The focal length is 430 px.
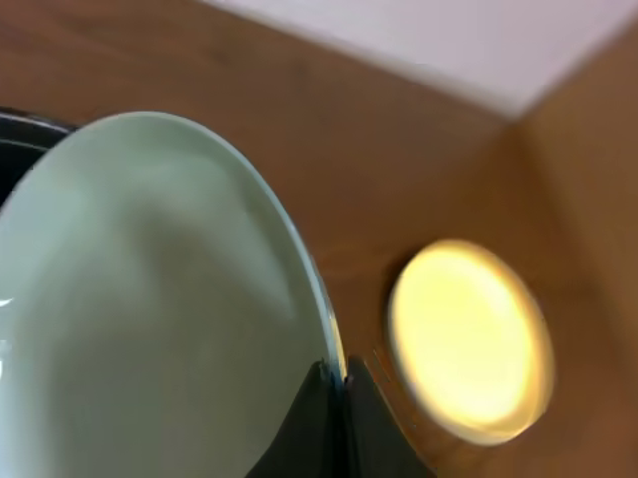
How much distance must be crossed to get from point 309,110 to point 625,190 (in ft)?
1.512

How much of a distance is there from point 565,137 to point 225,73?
21.49 inches

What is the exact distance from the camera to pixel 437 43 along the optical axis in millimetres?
610

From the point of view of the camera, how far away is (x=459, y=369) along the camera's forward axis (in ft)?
1.321

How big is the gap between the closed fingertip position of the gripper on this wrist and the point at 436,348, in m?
0.334

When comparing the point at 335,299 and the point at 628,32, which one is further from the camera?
the point at 628,32

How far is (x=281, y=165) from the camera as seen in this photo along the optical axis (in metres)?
0.437

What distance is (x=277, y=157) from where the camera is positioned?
0.440m

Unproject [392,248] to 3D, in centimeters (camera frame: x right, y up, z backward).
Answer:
(7.8, -1.0, -45.3)

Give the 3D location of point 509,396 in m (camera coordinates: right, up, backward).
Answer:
(0.185, -0.152, -0.412)

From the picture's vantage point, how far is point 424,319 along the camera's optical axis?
41.3 centimetres

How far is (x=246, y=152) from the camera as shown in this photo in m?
0.424

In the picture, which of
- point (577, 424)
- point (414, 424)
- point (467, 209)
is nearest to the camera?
point (414, 424)

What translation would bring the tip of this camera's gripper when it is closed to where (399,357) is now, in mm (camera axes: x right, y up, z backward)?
(70, -72, -289)

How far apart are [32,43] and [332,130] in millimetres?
296

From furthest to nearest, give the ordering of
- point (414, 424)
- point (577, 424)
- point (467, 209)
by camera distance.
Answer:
1. point (467, 209)
2. point (577, 424)
3. point (414, 424)

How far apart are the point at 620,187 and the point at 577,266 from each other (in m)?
0.127

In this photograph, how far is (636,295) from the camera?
56.0 centimetres

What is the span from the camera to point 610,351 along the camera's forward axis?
54.2cm

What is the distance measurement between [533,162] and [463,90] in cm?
16.6

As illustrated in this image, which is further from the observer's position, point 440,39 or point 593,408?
point 440,39

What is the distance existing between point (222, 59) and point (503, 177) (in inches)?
16.71

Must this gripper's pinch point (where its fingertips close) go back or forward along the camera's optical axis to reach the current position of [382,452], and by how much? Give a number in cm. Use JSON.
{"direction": "back", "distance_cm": 3.7}

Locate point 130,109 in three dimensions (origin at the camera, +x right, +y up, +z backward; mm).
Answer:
(-168, 116, -386)

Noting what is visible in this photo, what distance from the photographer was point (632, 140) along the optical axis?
0.599 m

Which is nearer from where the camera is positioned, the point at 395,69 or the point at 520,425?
the point at 520,425

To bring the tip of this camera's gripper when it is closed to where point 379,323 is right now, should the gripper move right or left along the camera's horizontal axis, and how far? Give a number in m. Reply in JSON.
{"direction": "right", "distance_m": 0.054}
